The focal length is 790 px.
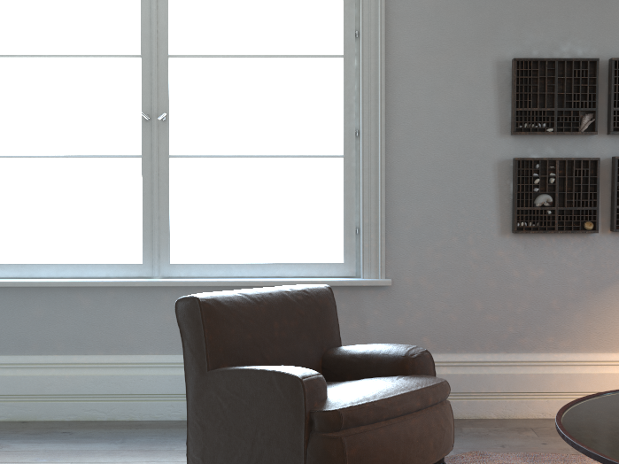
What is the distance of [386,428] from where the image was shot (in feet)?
9.28

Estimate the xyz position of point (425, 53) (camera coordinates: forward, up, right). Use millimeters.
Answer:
(4322, 988, 643)

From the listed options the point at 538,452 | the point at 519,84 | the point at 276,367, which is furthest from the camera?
the point at 519,84

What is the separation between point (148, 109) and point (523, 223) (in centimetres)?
217

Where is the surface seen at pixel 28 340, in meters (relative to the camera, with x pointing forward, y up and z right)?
(4.46, -0.60, -1.55)

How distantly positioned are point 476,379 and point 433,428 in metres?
1.36

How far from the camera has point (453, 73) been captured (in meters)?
4.32

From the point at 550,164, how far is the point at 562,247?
18.4 inches

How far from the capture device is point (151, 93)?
4.45 metres

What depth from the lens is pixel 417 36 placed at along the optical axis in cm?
432

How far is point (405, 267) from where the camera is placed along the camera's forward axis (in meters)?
4.34

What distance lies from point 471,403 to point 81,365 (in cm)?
217

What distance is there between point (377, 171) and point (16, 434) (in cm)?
234

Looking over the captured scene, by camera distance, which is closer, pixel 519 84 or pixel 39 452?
pixel 39 452

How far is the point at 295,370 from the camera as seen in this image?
286 centimetres

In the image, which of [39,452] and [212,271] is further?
[212,271]

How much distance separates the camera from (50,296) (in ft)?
14.6

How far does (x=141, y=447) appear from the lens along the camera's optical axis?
385cm

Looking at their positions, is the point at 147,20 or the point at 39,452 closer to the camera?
the point at 39,452

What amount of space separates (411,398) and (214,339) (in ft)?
2.68

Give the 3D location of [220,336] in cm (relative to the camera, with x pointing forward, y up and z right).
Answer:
(318, -42, -35)

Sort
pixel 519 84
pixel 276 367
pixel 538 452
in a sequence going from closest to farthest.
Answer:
pixel 276 367 → pixel 538 452 → pixel 519 84

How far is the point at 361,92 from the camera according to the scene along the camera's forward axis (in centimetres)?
433
